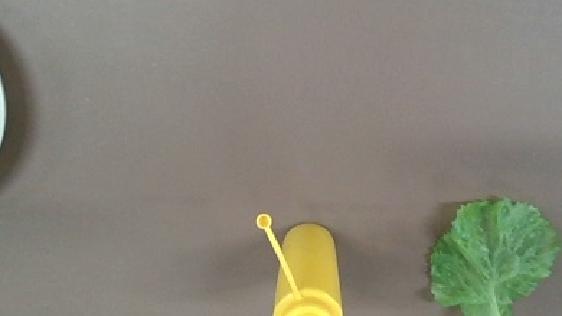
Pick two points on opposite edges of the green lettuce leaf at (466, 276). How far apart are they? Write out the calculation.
Physical size ≈ 9.7 cm
Edge pixels: (432, 266), (527, 294)
Size in pixels = √((527 - 432)² + (294 - 266)²) = 99 px
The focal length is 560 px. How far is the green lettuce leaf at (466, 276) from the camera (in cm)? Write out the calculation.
Depth = focal length · physical size / size in pixels = 560 · 9.7 / 99 = 54.9 cm
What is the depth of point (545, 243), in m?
0.51
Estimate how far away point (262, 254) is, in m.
0.51
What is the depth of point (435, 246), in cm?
51.6
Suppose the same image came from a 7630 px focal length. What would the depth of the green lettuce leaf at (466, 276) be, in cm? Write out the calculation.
Depth = focal length · physical size / size in pixels = 7630 · 9.7 / 99 = 747.6 cm
